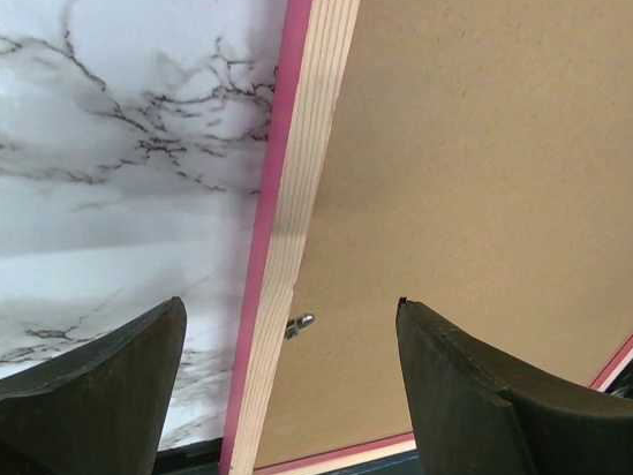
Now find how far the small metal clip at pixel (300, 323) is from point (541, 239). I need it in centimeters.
13.8cm
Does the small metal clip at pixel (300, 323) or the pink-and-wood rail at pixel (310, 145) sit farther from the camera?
the small metal clip
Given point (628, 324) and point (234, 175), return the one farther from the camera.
point (628, 324)
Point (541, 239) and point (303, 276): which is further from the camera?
point (541, 239)
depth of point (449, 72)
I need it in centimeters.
16.3cm
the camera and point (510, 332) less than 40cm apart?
yes
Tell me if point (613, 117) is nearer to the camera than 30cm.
yes
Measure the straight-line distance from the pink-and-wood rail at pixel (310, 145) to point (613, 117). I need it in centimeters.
15.2cm
